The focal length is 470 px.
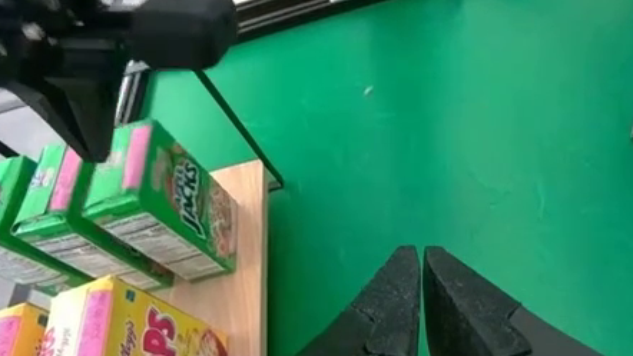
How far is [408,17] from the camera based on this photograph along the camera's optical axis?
1.886ft

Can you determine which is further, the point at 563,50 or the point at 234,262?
the point at 563,50

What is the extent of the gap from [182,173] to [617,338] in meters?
0.340

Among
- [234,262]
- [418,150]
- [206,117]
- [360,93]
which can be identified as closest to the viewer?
[234,262]

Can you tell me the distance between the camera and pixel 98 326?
0.848 ft

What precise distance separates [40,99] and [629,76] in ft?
1.572

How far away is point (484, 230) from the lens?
384mm

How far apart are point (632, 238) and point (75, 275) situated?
1.426 feet

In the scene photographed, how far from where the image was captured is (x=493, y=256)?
368mm

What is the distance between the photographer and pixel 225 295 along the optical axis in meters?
0.389

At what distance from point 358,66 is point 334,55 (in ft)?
0.143

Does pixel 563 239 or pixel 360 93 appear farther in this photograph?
pixel 360 93

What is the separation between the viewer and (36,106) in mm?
281

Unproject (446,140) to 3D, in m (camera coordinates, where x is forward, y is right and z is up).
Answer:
(0.451, 0.130, 0.037)

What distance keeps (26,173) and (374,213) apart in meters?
0.276

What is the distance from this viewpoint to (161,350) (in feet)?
0.949

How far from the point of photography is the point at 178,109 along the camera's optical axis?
62.4 cm

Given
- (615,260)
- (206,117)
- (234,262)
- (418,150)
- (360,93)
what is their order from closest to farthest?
(615,260), (234,262), (418,150), (360,93), (206,117)

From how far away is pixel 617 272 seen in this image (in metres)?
0.325

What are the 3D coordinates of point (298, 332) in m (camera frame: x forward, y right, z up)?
(0.393, -0.014, -0.130)

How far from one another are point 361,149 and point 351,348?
42.7 cm

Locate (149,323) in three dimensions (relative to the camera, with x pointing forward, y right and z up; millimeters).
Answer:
(290, -98, -87)

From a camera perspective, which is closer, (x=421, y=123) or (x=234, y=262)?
(x=234, y=262)
